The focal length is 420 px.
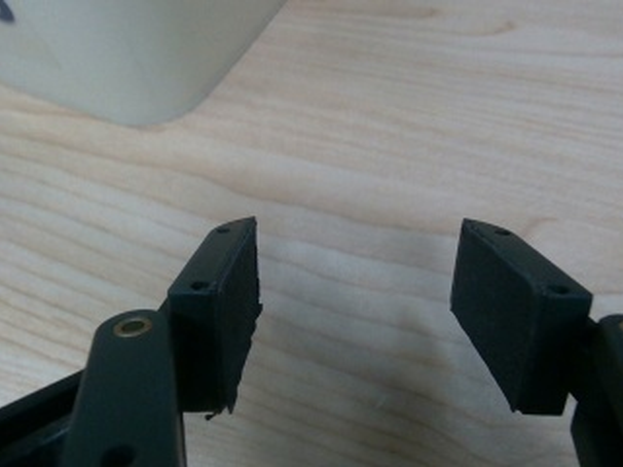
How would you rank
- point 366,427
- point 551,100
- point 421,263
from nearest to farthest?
point 366,427, point 421,263, point 551,100

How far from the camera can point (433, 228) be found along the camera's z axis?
13.4 centimetres

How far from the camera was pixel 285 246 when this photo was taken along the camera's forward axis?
0.436 ft

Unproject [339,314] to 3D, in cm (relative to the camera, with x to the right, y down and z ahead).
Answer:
(0.8, 2.3, 12.2)

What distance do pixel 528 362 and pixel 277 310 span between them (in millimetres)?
70

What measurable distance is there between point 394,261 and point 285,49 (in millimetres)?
103

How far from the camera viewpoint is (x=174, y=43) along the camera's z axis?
0.136 metres

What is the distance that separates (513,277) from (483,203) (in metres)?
0.069

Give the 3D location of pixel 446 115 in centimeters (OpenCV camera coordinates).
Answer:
(5.0, -4.4, 15.6)

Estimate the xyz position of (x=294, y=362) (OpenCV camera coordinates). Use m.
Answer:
(-0.004, 0.035, 0.116)

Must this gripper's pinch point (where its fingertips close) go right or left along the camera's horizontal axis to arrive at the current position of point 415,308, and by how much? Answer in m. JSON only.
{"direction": "right", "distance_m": 0.020}

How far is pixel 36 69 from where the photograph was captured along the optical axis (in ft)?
0.479

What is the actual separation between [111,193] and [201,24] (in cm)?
6.6

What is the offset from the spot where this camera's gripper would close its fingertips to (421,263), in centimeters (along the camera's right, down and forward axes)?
(2.4, 0.3, 1.6)

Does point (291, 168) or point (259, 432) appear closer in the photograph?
point (259, 432)

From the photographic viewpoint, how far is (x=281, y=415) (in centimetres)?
11.0

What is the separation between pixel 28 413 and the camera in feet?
0.203

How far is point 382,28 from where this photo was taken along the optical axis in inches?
7.09

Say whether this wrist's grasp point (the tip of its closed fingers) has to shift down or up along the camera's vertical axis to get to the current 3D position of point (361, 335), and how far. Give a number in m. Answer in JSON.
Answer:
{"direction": "down", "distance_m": 0.022}

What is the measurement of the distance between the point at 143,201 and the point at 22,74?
7.0 cm

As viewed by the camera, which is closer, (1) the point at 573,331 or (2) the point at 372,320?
(1) the point at 573,331

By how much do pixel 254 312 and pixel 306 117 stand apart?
0.082m

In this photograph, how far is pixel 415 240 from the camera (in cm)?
13.3

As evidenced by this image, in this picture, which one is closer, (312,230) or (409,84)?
(312,230)

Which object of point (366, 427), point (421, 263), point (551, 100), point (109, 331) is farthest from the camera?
point (551, 100)

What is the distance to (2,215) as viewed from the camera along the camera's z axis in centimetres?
14.1

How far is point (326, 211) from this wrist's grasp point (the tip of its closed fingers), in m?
0.030
